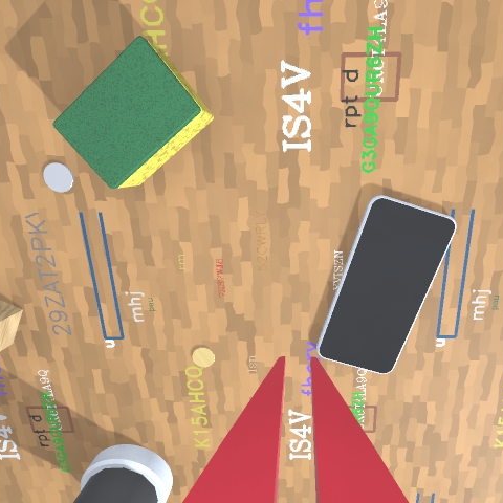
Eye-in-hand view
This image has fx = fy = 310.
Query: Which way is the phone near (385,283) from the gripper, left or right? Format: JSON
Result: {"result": "right"}
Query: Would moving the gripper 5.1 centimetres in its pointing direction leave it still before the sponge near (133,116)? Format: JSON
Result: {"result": true}
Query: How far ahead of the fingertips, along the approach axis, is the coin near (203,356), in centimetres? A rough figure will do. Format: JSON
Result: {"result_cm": 13}
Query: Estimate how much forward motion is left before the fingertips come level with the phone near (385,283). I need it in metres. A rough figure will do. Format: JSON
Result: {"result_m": 0.13}
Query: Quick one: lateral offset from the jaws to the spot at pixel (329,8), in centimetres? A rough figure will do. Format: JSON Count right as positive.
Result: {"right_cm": 2}
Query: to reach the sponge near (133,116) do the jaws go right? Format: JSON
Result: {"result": false}
